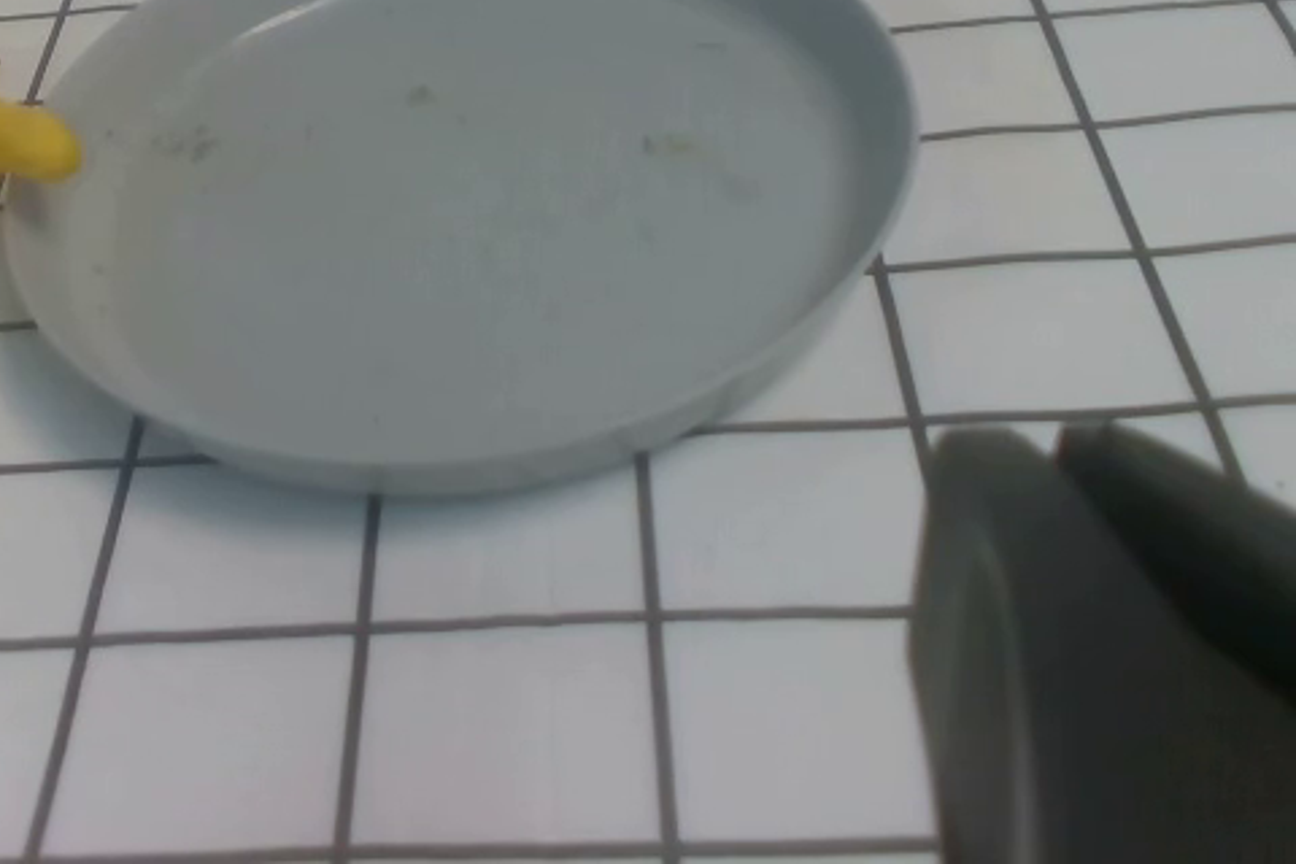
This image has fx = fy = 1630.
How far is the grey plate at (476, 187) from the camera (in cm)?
33.2
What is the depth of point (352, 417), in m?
0.311
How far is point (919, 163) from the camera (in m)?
0.347
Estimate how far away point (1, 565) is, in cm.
30.1
